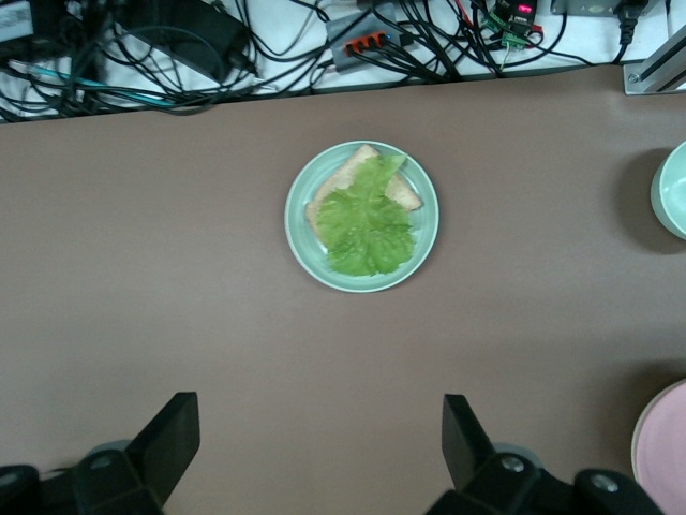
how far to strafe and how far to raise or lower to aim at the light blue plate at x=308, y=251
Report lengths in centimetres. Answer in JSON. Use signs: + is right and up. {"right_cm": -4.1, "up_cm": 4.2}
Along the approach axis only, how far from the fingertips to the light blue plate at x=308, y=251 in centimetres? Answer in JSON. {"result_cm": 39.2}
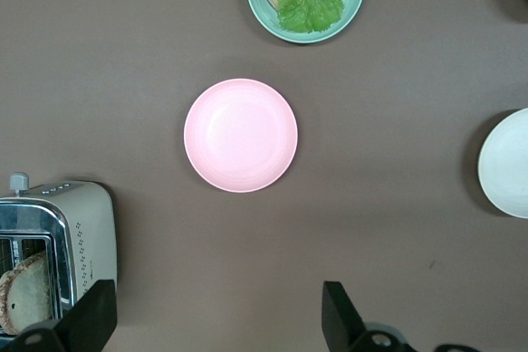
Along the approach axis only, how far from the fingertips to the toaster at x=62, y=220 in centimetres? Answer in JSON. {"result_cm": 32.5}
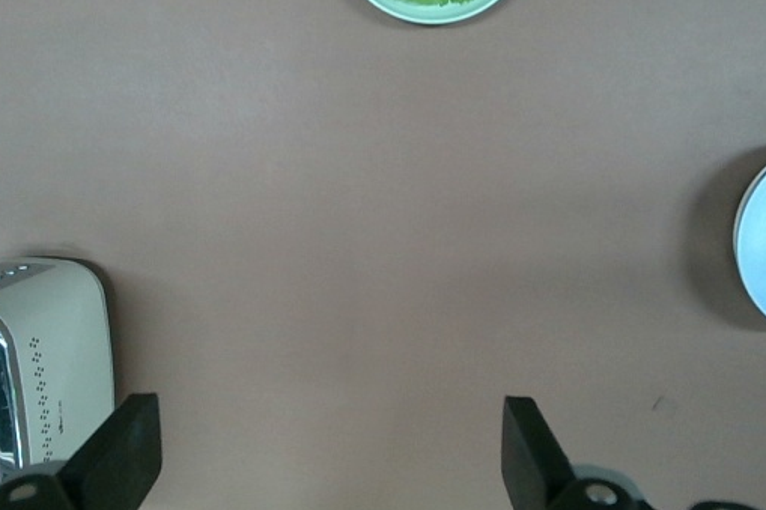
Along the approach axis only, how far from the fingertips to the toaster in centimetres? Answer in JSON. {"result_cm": 30.7}
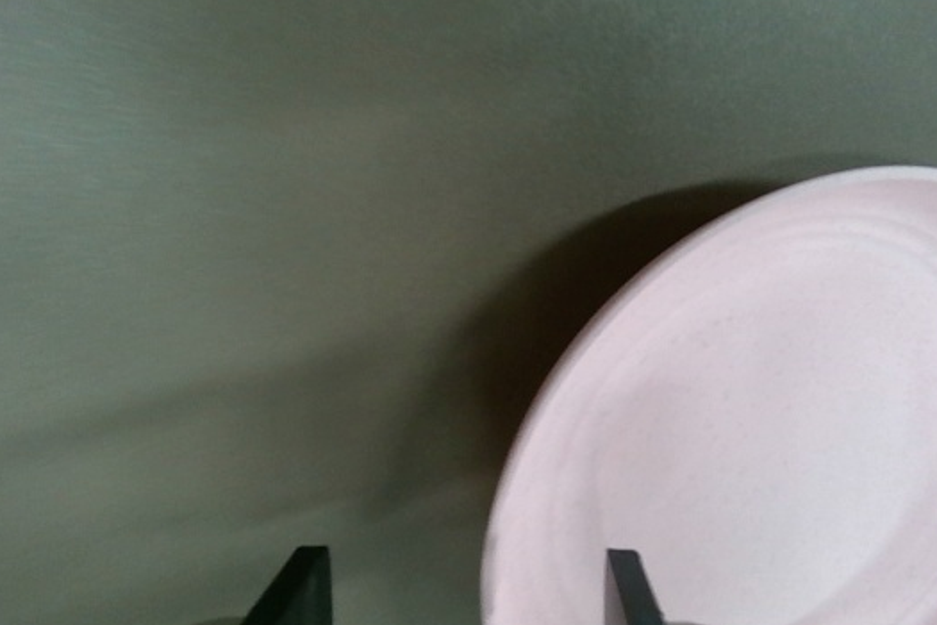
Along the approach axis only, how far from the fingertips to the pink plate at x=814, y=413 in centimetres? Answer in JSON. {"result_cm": 5.0}
